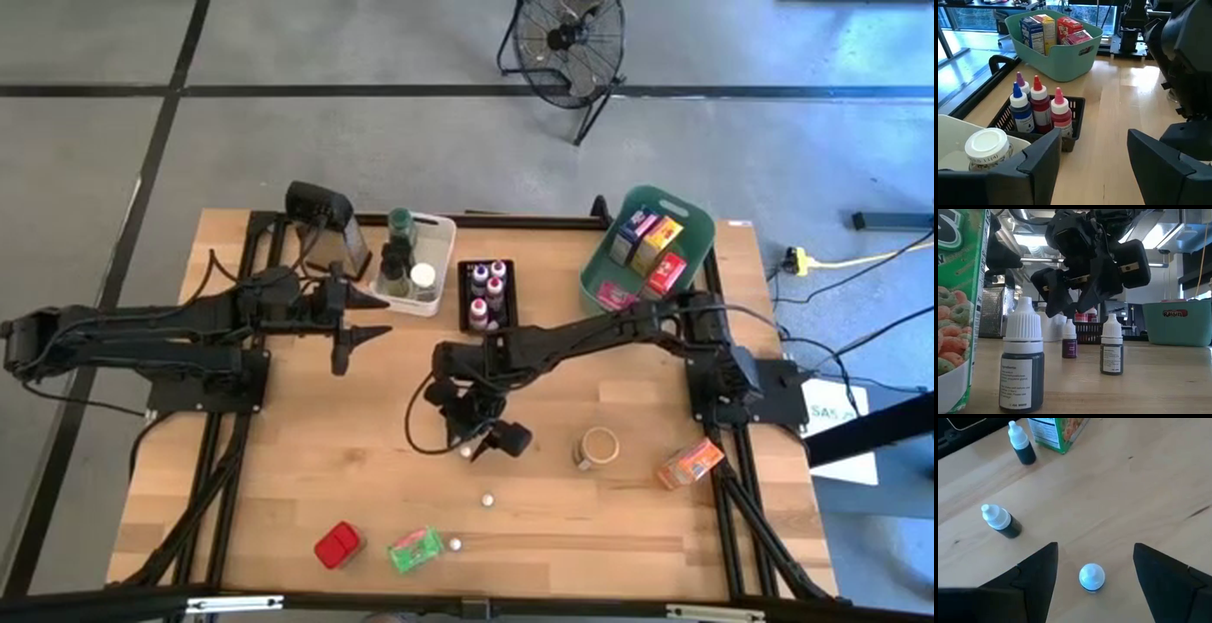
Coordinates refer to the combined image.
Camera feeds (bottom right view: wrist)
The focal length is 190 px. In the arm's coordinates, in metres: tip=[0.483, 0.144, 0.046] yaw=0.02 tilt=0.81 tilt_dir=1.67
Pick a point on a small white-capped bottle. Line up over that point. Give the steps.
Small white-capped bottle: pixel (1091, 577)
Where the gripper would land: (1097, 565)
Gap right in the picture ~ -0.005 m
Gap up in the picture ~ -0.009 m
Picture right, in the arm's axes = (cos(yaw), sin(yaw)) = (cos(0.02), sin(0.02)) = (1.000, 0.020)
Picture up, in the arm's axes = (-sin(yaw), cos(yaw)) = (-0.020, 1.000)
Move = gap right * picture right + gap up * picture up = -0.005 * (1.000, 0.020) + (-0.009) * (-0.020, 1.000) = (-0.005, -0.009) m
Goal = tip + move = (0.483, 0.144) + (-0.005, -0.009) = (0.478, 0.135) m
Distance to move = sqrt((-0.005)**2 + (-0.009)**2) = 0.010 m
Lined up before moving (within 0.02 m)? 0.010 < 0.02, so yes
